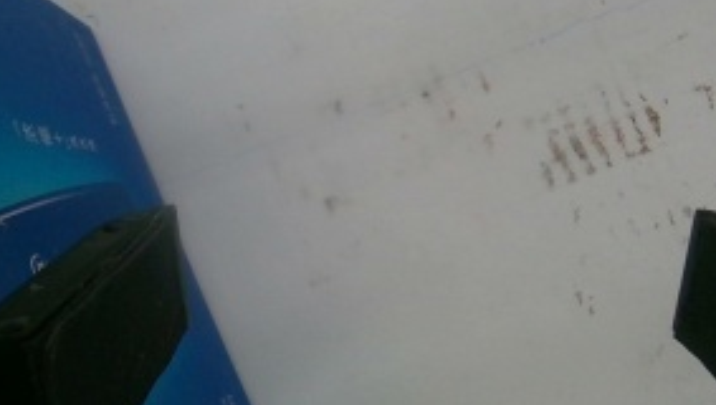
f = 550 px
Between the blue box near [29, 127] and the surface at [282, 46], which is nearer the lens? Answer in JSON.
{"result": "blue box near [29, 127]"}
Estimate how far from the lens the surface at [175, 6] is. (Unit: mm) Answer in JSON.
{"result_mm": 283}
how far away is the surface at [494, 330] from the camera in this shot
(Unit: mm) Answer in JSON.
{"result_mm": 295}
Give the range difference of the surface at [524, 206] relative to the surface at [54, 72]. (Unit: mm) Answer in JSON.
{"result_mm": 75}
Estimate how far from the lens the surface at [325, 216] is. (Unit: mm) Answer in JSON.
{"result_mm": 290}
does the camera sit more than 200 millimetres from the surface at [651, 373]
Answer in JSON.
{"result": true}
